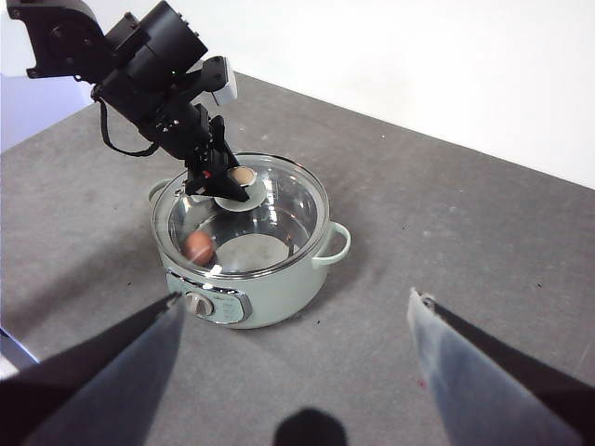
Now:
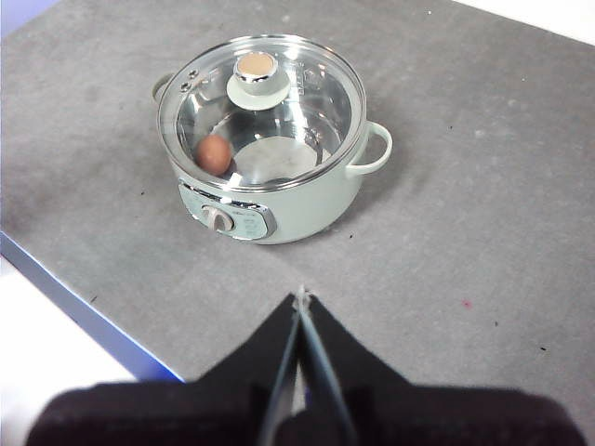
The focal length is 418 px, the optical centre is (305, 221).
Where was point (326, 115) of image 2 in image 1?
[297, 216]
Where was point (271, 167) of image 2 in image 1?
[249, 259]
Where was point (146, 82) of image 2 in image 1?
[139, 186]
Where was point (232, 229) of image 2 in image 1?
[212, 313]
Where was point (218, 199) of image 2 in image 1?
[201, 285]
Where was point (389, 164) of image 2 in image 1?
[350, 258]
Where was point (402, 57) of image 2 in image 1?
[361, 170]
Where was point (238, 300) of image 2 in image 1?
[213, 383]
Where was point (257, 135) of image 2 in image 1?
[237, 232]
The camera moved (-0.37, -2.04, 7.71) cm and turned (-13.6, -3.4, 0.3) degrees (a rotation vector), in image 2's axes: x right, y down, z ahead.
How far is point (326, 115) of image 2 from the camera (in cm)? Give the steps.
Match in image 1: (297, 216)
Lens distortion: small
Corrected for the turn = (297, 216) rotated by (13.6, 3.4, -0.3) degrees = (322, 114)
Parallax in x = 322 − 326 = -4 px, too small to triangulate
Depth by eye ≈ 54.6 cm
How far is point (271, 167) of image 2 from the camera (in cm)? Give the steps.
Match in image 1: (249, 259)
Lens distortion: small
Corrected for the turn = (249, 259) rotated by (13.6, 3.4, -0.3) degrees = (274, 160)
Parallax in y = 160 − 167 = -7 px, too small to triangulate
Depth by eye ≈ 56.6 cm
